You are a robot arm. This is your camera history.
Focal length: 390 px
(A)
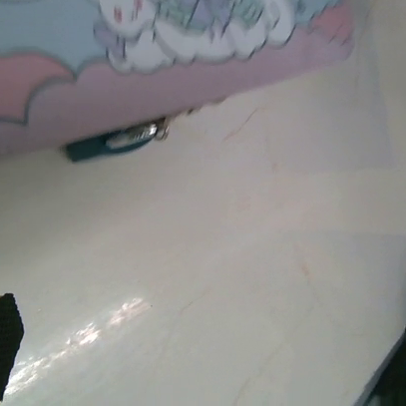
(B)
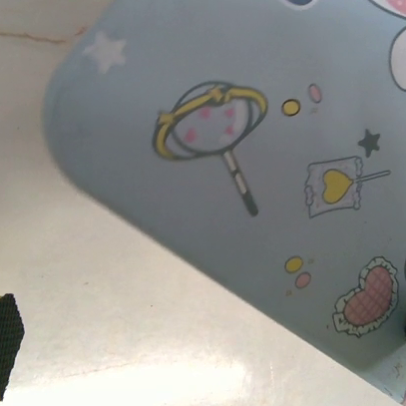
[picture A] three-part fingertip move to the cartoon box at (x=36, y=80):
Left: 3 cm / up: 6 cm / forward: 0 cm
